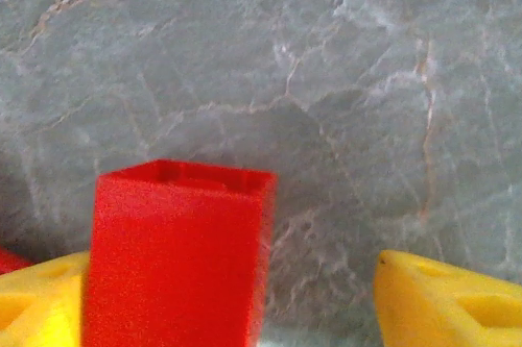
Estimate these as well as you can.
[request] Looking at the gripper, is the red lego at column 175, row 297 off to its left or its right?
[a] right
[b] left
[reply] [b]
